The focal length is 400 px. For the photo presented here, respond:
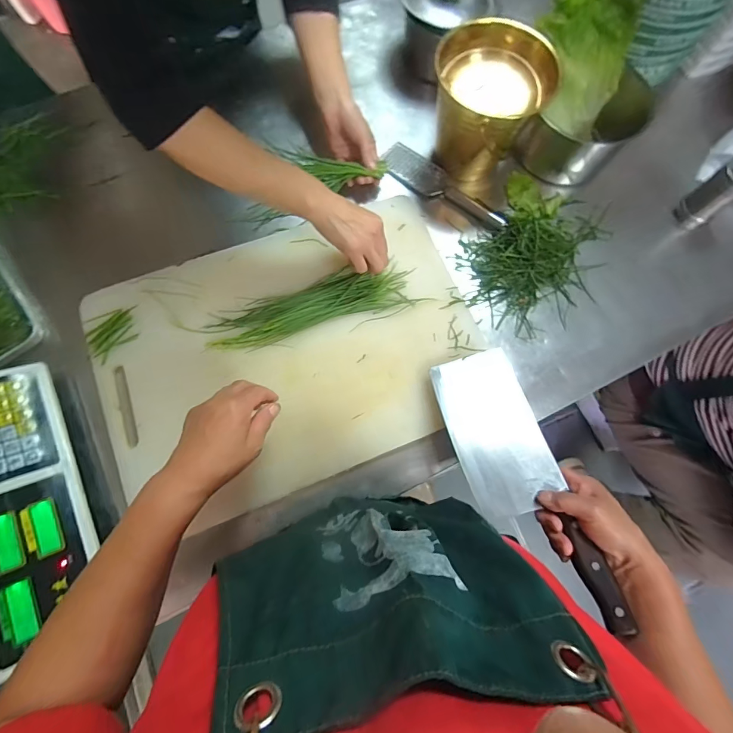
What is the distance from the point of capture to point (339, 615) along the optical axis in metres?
0.235

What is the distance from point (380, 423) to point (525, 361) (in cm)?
21.3

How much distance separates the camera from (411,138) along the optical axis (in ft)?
2.099

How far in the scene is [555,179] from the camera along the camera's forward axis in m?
0.626

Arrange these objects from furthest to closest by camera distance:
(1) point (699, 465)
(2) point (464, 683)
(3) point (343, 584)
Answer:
(1) point (699, 465), (3) point (343, 584), (2) point (464, 683)

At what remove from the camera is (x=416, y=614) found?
209 millimetres

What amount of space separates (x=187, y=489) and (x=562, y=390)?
454 mm

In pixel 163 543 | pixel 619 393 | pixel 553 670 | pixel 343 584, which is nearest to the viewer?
pixel 553 670

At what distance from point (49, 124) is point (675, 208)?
970mm

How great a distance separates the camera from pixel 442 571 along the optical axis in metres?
0.248

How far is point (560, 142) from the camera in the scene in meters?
0.580

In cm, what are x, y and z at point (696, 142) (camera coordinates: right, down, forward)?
(59.6, -40.5, 72.8)

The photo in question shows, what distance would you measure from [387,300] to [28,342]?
457 mm

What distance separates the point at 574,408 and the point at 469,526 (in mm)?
1144

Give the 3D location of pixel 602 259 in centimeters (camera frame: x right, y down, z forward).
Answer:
(33.7, -15.4, 57.7)

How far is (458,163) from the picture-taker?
1.892 ft

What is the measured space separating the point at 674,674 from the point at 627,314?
41.1cm

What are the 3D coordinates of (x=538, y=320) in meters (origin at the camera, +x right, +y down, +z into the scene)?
(0.234, -0.064, 0.549)

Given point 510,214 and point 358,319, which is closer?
point 358,319

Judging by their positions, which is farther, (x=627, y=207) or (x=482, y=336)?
(x=627, y=207)

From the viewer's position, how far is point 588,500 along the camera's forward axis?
0.406m

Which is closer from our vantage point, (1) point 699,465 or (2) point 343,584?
(2) point 343,584

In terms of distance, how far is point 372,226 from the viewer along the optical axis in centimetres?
48.3
